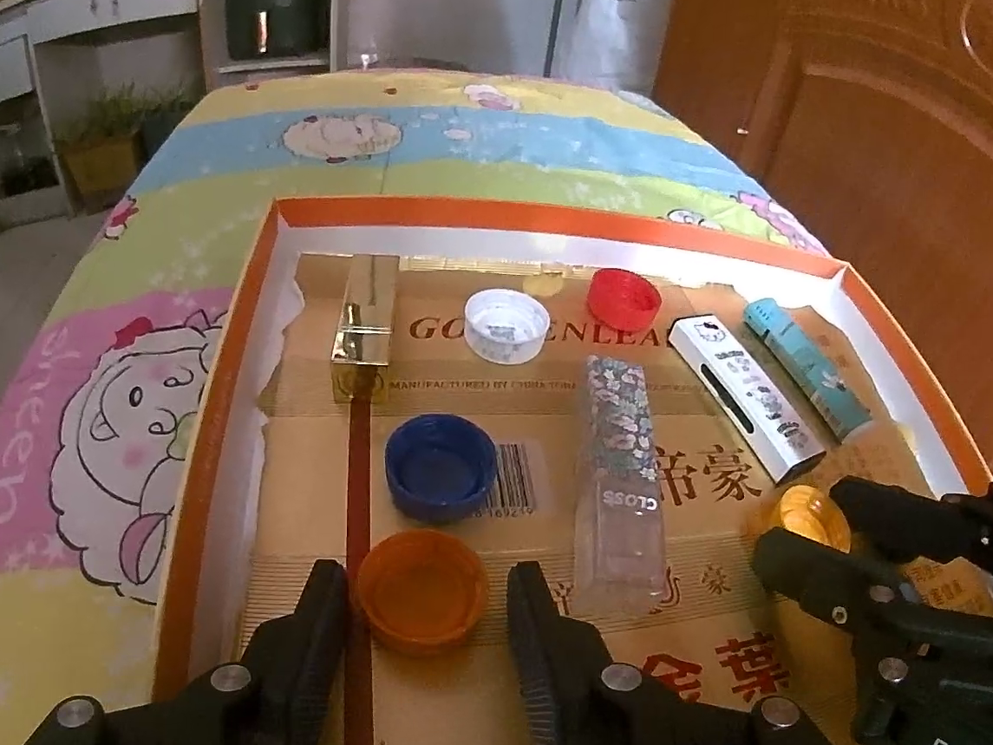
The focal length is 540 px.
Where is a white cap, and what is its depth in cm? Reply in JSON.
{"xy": [508, 325], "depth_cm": 18.6}
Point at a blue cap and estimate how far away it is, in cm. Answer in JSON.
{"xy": [441, 467], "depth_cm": 14.8}
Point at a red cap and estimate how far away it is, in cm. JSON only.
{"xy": [625, 299], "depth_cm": 20.4}
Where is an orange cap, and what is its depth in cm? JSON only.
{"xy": [421, 611], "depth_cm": 12.1}
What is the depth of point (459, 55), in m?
1.445
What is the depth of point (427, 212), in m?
0.207
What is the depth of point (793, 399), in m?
0.192
